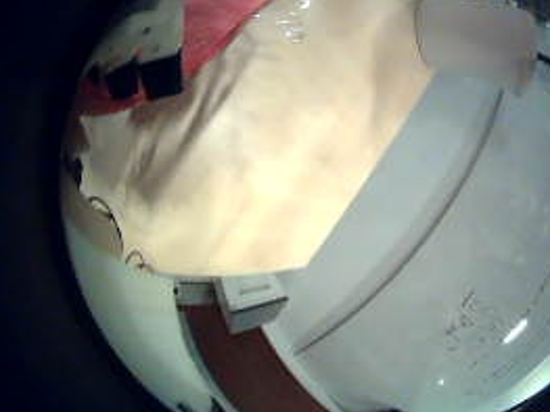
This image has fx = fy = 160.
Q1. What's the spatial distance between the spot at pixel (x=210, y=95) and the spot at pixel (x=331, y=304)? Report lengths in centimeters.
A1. 104.8 cm

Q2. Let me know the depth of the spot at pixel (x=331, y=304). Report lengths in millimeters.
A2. 832 mm

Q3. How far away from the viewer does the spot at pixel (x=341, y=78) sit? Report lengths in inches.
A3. 5.5 in

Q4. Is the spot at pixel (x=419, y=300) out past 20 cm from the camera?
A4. yes

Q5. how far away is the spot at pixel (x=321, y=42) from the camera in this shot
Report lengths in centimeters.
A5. 10.8 cm

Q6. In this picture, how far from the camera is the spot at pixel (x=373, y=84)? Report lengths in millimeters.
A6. 150 mm

